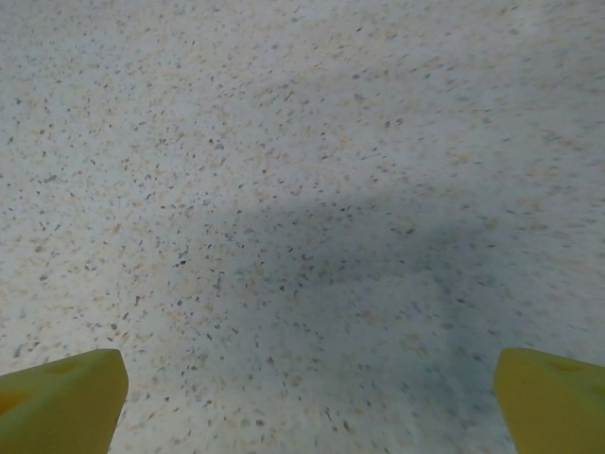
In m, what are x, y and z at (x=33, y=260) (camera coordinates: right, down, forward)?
(-0.143, 0.016, 0.193)

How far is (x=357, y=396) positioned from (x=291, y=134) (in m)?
0.137

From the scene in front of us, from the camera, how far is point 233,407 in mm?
155

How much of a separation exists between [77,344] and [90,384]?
0.111m

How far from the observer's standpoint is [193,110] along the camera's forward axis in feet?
0.731

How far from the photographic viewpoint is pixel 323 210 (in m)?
0.187

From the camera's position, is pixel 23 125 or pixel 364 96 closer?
pixel 364 96

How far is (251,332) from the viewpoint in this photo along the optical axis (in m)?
0.166

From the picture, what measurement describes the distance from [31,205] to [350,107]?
0.189 m

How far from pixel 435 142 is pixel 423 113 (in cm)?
2.0

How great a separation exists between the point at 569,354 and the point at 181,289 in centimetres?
17.1

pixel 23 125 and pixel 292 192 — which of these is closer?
pixel 292 192

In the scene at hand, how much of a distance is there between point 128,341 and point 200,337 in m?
0.035

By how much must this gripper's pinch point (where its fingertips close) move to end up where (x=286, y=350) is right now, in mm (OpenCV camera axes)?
(-9, 18, 69)

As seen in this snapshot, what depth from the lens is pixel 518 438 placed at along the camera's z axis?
8.5cm

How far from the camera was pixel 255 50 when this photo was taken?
237mm

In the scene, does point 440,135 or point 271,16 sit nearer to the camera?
point 440,135

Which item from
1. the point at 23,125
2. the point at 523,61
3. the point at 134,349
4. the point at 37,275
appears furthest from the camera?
the point at 23,125

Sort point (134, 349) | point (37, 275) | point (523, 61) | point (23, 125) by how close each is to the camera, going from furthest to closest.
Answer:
point (23, 125)
point (523, 61)
point (37, 275)
point (134, 349)

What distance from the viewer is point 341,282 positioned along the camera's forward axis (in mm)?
171

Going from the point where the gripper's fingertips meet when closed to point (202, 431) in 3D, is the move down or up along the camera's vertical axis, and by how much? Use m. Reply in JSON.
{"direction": "down", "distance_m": 0.049}

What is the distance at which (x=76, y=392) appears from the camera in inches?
2.99

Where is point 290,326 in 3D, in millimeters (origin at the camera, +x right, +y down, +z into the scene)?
(-6, 43, 166)

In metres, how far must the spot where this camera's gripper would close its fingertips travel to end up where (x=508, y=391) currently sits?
0.048

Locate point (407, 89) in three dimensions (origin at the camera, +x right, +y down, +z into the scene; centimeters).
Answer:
(6.0, -8.1, 21.1)

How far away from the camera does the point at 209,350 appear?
6.50 inches

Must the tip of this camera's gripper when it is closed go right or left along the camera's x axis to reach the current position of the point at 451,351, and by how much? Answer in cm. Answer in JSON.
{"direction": "right", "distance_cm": 6.0}
